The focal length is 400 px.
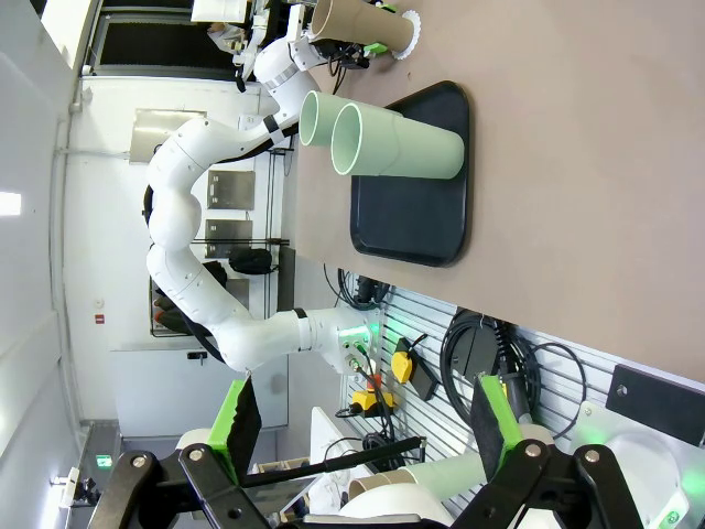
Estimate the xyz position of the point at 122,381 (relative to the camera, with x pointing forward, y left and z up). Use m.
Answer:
(3.543, 2.406, -1.122)

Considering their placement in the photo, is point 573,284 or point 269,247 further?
point 269,247

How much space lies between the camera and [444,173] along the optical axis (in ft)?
1.646

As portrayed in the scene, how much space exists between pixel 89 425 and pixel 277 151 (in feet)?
12.718

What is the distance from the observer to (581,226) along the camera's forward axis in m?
0.344

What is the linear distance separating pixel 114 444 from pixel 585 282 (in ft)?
16.424

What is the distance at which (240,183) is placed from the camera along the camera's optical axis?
409.6cm

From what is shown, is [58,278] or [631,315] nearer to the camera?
[631,315]

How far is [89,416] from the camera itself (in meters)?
3.657

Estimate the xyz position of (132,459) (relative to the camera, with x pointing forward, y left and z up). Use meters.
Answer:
(0.092, 0.063, -0.053)

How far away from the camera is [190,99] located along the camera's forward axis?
3715 millimetres

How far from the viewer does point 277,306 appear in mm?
4455

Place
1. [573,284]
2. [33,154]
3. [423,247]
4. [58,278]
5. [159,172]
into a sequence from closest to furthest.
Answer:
[573,284]
[423,247]
[159,172]
[33,154]
[58,278]

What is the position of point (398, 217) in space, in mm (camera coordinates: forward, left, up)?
(650, -74, 94)

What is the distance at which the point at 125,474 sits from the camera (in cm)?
8.5

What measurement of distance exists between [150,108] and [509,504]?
4444mm

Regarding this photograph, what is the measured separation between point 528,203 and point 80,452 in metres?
4.955

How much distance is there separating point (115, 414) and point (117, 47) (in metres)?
4.197

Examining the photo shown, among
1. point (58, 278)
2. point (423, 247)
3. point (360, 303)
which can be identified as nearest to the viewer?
point (423, 247)

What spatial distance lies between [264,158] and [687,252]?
430.7cm

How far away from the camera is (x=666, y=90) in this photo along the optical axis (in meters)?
0.238

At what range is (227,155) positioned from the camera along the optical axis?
0.787 metres
